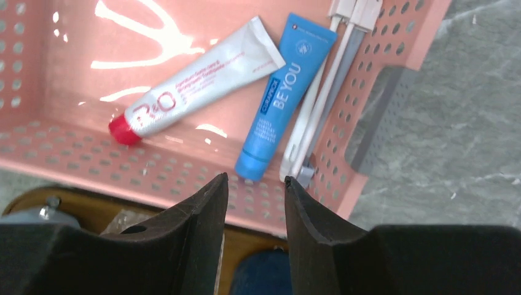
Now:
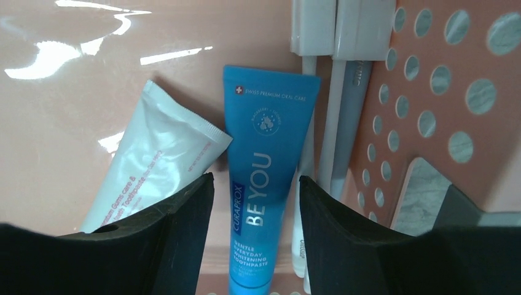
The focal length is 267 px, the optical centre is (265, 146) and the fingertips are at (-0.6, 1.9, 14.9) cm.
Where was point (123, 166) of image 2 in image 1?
[219, 51]
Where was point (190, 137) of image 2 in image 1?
[262, 53]
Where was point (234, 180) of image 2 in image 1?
[274, 76]
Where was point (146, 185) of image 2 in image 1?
[223, 70]
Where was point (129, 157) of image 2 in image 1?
[227, 47]
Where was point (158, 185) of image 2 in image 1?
[230, 73]
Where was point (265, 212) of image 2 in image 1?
[287, 100]
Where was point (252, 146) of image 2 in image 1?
[291, 59]
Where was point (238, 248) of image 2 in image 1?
[260, 124]
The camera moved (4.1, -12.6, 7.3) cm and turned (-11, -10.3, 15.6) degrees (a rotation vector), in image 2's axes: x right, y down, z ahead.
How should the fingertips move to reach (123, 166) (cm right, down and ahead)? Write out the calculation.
In image 1: (219, 51)
Lens distortion: small
With the camera's turn undone = (219, 51) rotated by (11, 10.3, -15.6) degrees = (233, 3)
Disparity in y = 3 − 166 = -163 px
Pixels from centre = 3 − 146 = -143 px
Depth = (focal length × move down − pixels from centre × move ahead) ÷ disparity = (267 × (-12.6) − (-143) × 7.3) ÷ (-163) = (-3364.2 − (-1043.9)) ÷ (-163) = -2320.3 ÷ (-163) = 14.2 cm
Right of the camera = (x − centre x) × depth ÷ focal length = (123 − 265) × 14.2 ÷ 267 = -7.6 cm
Down from the camera = (y − centre y) × depth ÷ focal length = (166 − 146) × 14.2 ÷ 267 = 1.1 cm
Offset = (right, down, depth) − fingertips = (-7.6, 1.1, 14.2) − (-0.6, 1.9, 14.9) = (-7.0, -0.8, -0.7) cm
If I closed now, would that point be between the fingertips? no
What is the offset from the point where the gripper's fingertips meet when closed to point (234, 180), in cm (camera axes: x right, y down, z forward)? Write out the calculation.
In image 1: (274, 76)
Lens distortion: small
With the camera's turn undone = (274, 76) rotated by (11, 10.3, -15.6) degrees = (296, 10)
Disparity in y = 10 − 180 = -170 px
Pixels from centre = 10 − 146 = -136 px
Depth = (focal length × move down − pixels from centre × move ahead) ÷ disparity = (267 × (-12.6) − (-136) × 7.3) ÷ (-170) = (-3364.2 − (-992.8)) ÷ (-170) = -2371.4 ÷ (-170) = 13.9 cm
Right of the camera = (x − centre x) × depth ÷ focal length = (234 − 265) × 13.9 ÷ 267 = -1.6 cm
Down from the camera = (y − centre y) × depth ÷ focal length = (180 − 146) × 13.9 ÷ 267 = 1.8 cm
Offset = (right, down, depth) − fingertips = (-1.6, 1.8, 13.9) − (-0.6, 1.9, 14.9) = (-1.0, -0.1, -1.0) cm
If I closed now, would that point be between the fingertips? yes
